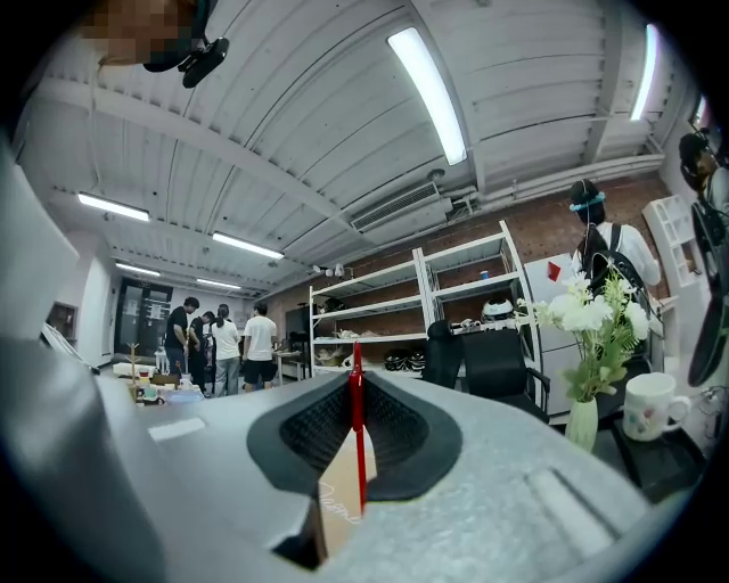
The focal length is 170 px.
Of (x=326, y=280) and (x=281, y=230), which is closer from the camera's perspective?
(x=281, y=230)

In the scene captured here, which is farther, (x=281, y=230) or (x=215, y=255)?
(x=215, y=255)

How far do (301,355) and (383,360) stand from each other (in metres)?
1.909

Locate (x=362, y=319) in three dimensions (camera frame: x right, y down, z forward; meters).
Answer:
(0.036, 0.570, 2.995)

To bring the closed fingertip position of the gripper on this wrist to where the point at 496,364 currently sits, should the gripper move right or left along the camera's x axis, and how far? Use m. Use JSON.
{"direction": "right", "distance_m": 1.028}

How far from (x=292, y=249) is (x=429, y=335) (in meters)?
3.129

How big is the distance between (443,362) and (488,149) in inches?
92.96

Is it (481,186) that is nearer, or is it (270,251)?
(481,186)

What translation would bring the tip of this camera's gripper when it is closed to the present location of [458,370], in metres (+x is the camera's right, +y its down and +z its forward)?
(0.693, 0.534, 0.935)

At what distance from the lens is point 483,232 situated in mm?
2052

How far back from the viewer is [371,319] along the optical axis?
2887 millimetres

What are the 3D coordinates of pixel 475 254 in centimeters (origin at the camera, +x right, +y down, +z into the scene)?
(138.7, -39.5, 183.3)

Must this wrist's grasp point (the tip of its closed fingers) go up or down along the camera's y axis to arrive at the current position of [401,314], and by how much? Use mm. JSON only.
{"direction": "down", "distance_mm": 375}

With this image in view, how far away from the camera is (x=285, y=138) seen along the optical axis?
130.2cm

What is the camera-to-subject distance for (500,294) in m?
1.790

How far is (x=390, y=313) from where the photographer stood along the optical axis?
2.711m

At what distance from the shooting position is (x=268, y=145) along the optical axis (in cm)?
133.1

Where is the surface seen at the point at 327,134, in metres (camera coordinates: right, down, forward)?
(-0.325, -1.495, 1.344)

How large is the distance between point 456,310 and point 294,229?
2.845 m

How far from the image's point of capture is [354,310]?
94.57 inches

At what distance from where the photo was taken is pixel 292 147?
141.8cm

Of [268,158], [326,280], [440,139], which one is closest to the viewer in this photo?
[440,139]

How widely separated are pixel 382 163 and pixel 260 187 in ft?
5.074

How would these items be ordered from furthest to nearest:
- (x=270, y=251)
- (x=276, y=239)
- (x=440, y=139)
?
(x=276, y=239) > (x=270, y=251) > (x=440, y=139)

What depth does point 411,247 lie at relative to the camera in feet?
8.835

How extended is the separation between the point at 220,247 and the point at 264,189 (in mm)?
1980

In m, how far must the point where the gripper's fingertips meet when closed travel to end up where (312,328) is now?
2.865
